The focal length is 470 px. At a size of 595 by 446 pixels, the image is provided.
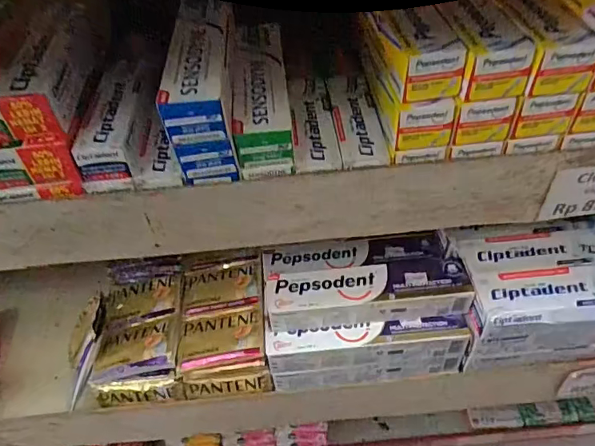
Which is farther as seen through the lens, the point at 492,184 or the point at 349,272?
the point at 349,272

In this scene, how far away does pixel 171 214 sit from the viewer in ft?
1.293

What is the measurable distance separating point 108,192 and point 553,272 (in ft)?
1.392

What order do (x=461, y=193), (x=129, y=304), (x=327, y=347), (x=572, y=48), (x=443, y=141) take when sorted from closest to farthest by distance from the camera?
(x=572, y=48)
(x=443, y=141)
(x=461, y=193)
(x=327, y=347)
(x=129, y=304)

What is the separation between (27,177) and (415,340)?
0.375 m

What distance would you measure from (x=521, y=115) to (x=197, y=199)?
0.261 meters

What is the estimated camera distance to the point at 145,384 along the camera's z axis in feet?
1.655

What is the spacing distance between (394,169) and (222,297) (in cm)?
25.6

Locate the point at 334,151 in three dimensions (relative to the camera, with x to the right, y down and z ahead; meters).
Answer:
(0.031, -0.059, 0.388)

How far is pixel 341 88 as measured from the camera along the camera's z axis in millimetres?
451

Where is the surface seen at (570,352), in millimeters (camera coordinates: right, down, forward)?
(288, 137, 496)

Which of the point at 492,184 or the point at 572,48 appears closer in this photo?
the point at 572,48

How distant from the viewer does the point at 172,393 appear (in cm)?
50.4

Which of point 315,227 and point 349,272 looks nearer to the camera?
point 315,227

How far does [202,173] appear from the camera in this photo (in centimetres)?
36.8

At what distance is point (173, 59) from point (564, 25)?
0.289m

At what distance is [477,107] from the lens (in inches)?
13.78

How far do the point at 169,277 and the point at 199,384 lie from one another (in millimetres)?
131

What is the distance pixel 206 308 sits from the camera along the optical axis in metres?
0.526

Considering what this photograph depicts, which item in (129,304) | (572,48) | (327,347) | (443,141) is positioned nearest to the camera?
(572,48)

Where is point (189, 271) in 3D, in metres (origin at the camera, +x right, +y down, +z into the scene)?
(-0.130, 0.058, 0.566)

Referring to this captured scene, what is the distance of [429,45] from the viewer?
335 millimetres

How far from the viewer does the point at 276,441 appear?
0.696 metres
